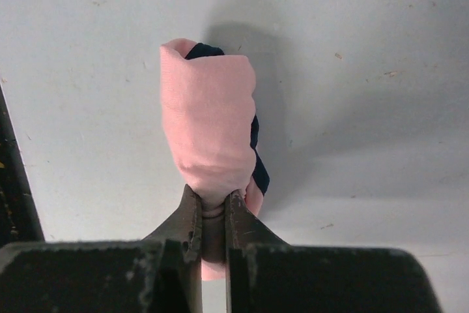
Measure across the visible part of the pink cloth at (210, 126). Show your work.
Real size ~ 3.6 cm
Opposite edges: (164, 130), (250, 124)
Apparent size = sqrt((250 - 164)**2 + (130 - 124)**2) = 86 px
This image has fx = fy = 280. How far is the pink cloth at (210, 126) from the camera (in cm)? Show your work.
Depth = focal length * real size / apparent size = 280 * 3.6 / 86 = 11.7 cm
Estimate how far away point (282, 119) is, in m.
0.145
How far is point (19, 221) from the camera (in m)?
0.190
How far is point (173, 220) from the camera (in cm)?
9.4
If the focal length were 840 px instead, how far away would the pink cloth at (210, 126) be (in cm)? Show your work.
Depth = focal length * real size / apparent size = 840 * 3.6 / 86 = 35.2 cm
